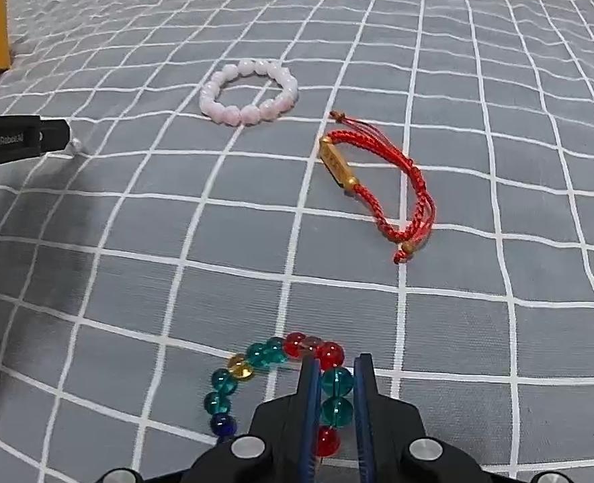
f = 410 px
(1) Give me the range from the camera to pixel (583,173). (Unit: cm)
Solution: 20.4 centimetres.
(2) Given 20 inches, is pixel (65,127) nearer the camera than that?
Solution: Yes.
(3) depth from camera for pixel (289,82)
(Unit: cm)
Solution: 26.1 centimetres.
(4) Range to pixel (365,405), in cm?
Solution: 8.8 centimetres.
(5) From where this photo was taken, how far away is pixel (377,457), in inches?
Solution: 2.8 inches.
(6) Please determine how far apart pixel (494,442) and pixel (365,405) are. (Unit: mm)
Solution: 83 millimetres.
